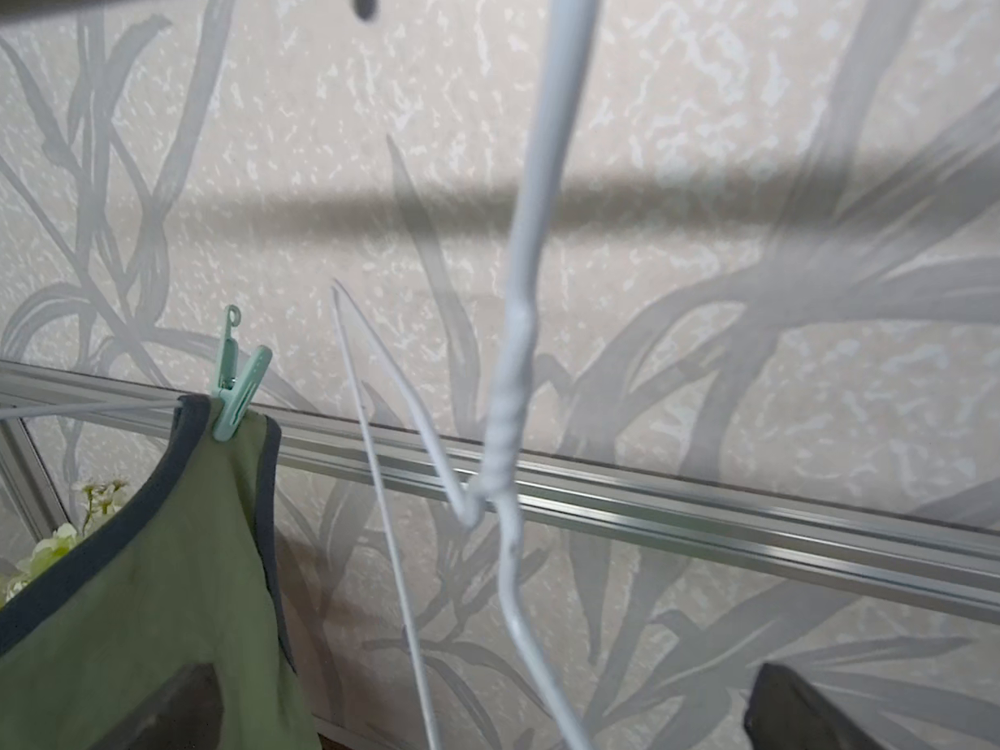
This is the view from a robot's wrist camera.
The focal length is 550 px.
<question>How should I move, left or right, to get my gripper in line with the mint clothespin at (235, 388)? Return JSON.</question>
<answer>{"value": "left"}</answer>
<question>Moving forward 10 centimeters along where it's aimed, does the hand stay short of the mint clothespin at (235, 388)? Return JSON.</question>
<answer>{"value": true}</answer>
